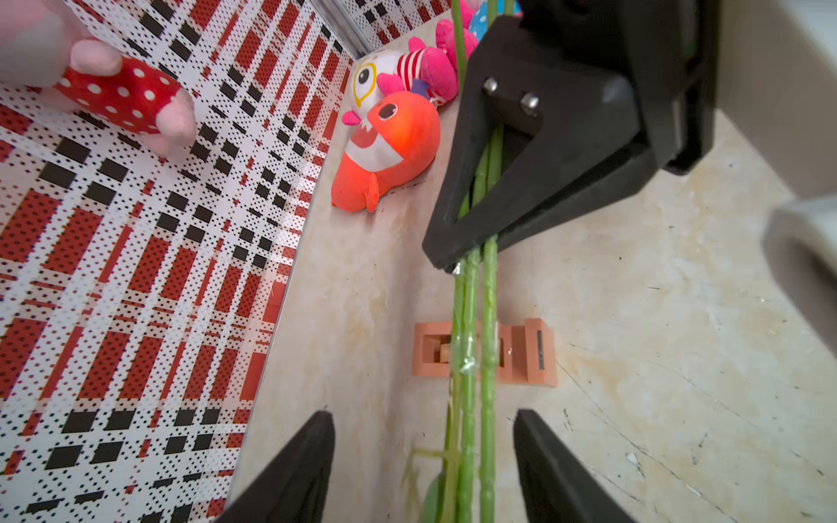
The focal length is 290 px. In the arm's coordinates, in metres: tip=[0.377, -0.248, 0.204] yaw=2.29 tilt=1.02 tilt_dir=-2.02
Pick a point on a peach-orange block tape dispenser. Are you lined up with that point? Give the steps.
Peach-orange block tape dispenser: pixel (527, 353)
Where the gripper would land if it went straight down: (548, 412)
Error right in the image: about 0.003 m
Error up in the image: about 0.037 m
Image right, in the arm's axes = (cos(yaw), sin(yaw)) = (cos(2.29), sin(2.29)) = (-0.659, 0.752)
Image up, in the arm's axes = (-sin(yaw), cos(yaw)) = (-0.752, -0.659)
Move = error right * image right + error up * image up = 0.003 * (-0.659, 0.752) + 0.037 * (-0.752, -0.659) = (-0.030, -0.022) m
Target = tip + move = (0.377, -0.248) + (-0.030, -0.022) = (0.347, -0.270) m
Distance to move = sqrt((-0.030)^2 + (-0.022)^2) = 0.037 m
Lined up (within 0.02 m)? 0.037 >= 0.02, so no
